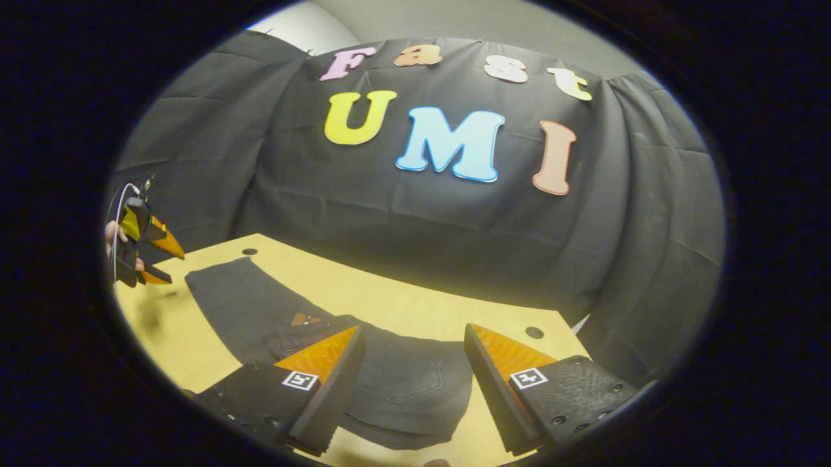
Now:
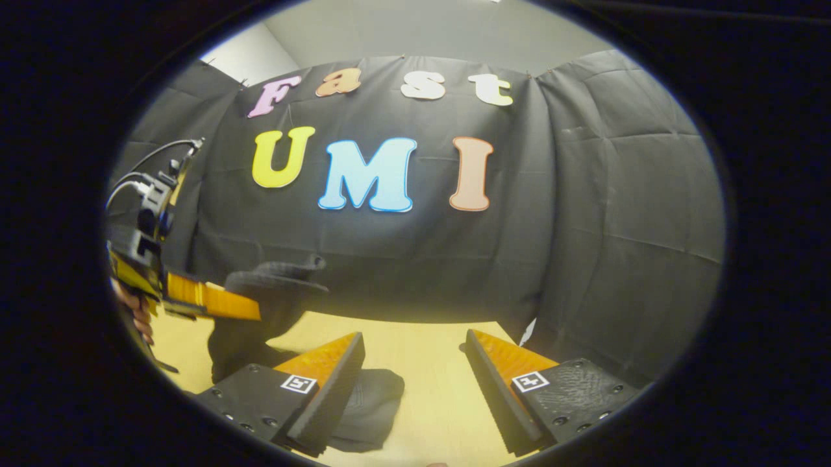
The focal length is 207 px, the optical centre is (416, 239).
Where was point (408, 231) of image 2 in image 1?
[488, 202]
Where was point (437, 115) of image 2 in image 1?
[522, 97]
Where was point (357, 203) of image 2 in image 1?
[439, 167]
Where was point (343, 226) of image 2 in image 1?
[420, 189]
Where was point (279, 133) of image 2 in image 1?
[356, 95]
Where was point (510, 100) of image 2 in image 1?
[589, 96]
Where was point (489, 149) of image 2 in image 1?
[573, 137]
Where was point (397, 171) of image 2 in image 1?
[484, 142]
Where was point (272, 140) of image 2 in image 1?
[348, 100]
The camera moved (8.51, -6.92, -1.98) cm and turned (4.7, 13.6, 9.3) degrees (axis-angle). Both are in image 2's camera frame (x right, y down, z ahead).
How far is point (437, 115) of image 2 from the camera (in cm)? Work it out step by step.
Match in image 1: (522, 97)
Lens distortion: too large to triangulate
Estimated depth ≈ 67.7 cm
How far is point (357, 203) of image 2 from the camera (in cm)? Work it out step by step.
Match in image 1: (439, 167)
Lens distortion: too large to triangulate
Estimated depth ≈ 66.3 cm
